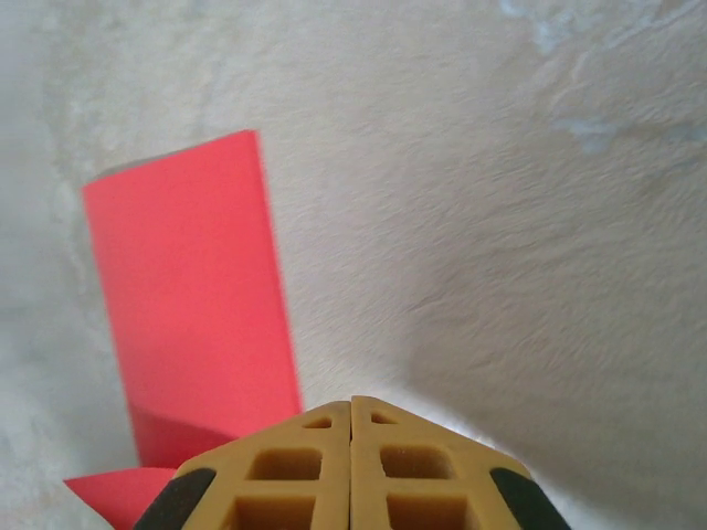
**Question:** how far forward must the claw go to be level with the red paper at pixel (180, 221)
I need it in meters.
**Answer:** 0.065 m

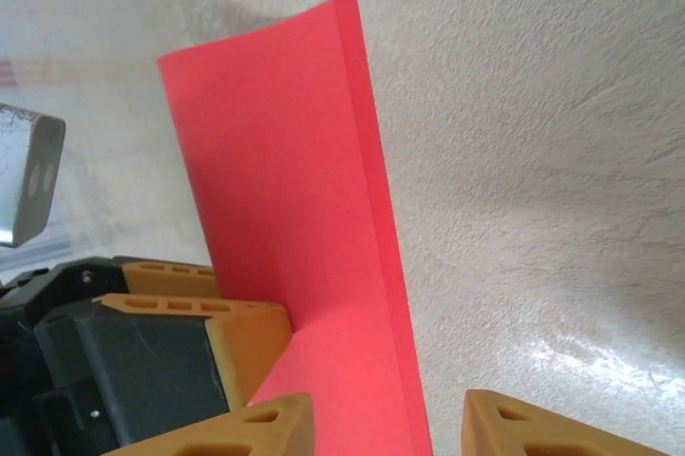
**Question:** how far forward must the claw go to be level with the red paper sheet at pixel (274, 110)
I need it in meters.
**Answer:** 0.095 m

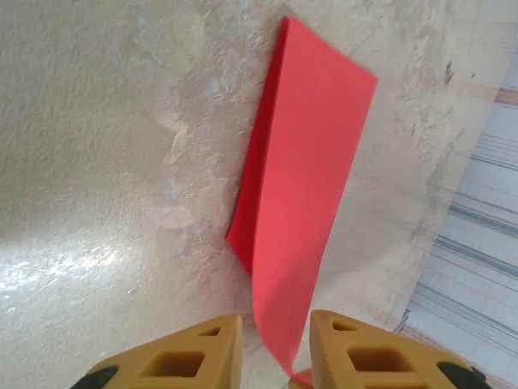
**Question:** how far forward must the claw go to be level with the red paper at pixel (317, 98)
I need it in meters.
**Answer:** 0.103 m

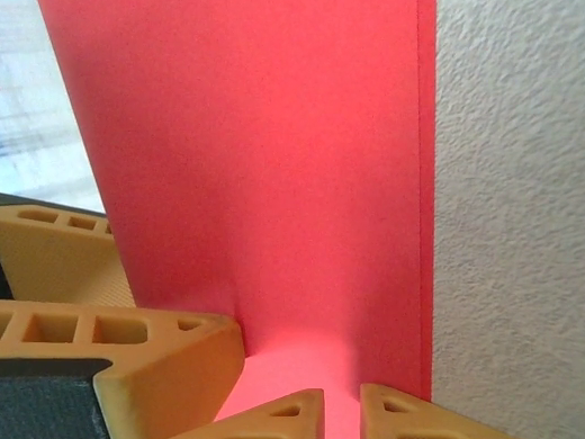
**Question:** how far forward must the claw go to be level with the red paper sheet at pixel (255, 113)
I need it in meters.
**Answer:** 0.014 m

